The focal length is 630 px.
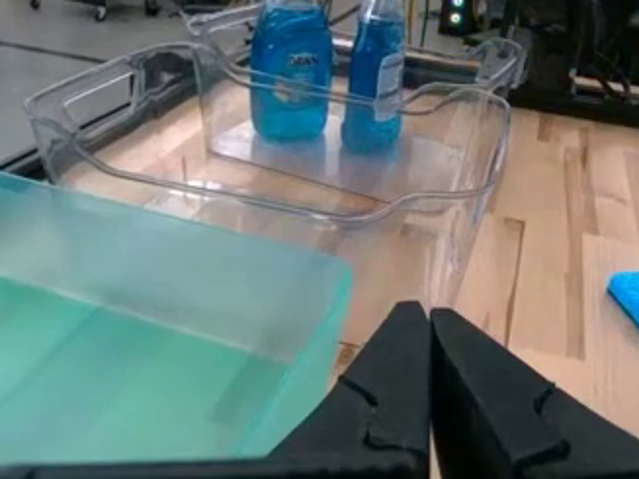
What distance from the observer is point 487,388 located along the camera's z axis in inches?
2.92

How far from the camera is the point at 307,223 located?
0.395 m

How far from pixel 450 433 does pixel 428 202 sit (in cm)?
31.3

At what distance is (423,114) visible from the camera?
1.701 feet

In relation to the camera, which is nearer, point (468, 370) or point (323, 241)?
point (468, 370)

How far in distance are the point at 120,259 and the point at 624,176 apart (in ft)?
1.425

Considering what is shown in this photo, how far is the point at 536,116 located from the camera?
66.9 centimetres

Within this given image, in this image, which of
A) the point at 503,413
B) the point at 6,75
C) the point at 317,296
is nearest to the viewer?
the point at 503,413

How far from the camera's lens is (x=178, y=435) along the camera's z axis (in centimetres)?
30.2

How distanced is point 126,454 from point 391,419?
257 millimetres

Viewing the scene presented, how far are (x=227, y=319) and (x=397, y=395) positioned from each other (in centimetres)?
28.6

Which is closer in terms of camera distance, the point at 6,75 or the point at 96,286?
the point at 96,286

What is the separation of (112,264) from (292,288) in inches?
4.37

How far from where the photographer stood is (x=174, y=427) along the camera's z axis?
0.306 metres

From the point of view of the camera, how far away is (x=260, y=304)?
33.9cm

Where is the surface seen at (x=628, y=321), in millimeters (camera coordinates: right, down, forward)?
(197, 53, 388)

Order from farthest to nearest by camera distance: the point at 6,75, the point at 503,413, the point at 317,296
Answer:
the point at 6,75 > the point at 317,296 > the point at 503,413

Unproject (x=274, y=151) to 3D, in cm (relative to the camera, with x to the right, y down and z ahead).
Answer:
(-3.6, -7.2, 52.5)

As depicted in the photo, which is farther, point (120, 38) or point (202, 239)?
point (120, 38)

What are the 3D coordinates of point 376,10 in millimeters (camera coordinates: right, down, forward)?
(47, -187, 512)

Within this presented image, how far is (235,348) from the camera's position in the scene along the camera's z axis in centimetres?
34.8

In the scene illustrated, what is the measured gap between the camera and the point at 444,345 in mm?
88
